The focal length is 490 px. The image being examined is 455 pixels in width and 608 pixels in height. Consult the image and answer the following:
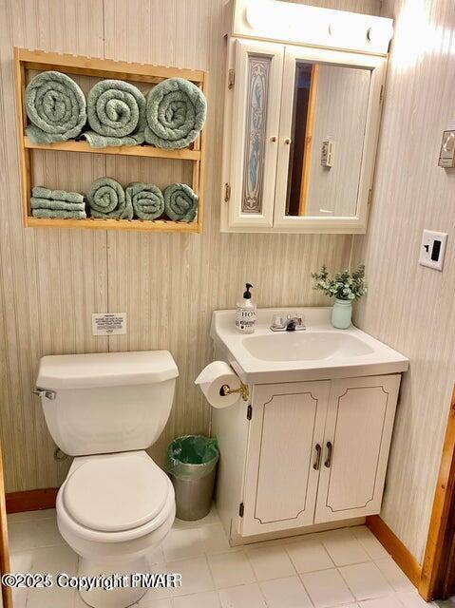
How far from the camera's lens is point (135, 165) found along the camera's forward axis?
1.88 metres

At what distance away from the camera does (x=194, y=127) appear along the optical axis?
174cm

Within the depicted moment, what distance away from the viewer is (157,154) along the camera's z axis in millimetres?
1764

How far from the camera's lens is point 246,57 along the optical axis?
1.77 metres

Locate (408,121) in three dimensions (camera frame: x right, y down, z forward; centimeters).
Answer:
(68, -68, 181)

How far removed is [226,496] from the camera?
2027mm

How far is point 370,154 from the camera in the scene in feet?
6.57

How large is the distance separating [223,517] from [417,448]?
854mm

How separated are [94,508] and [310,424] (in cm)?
80

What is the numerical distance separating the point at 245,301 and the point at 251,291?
0.13 metres

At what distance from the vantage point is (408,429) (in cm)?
187

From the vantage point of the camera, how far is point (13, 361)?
1.94 metres

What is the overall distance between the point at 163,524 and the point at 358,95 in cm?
175

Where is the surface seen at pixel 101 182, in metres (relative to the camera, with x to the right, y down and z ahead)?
(-0.46, -0.44, 1.79)

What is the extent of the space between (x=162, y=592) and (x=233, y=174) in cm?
156

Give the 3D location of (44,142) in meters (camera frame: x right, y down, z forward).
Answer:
(-0.62, -0.54, 1.64)

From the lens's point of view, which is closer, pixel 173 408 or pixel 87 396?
pixel 87 396

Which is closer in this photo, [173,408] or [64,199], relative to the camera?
[64,199]

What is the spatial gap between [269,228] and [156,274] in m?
0.50

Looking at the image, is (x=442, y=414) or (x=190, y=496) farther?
(x=190, y=496)

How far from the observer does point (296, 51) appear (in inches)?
71.5
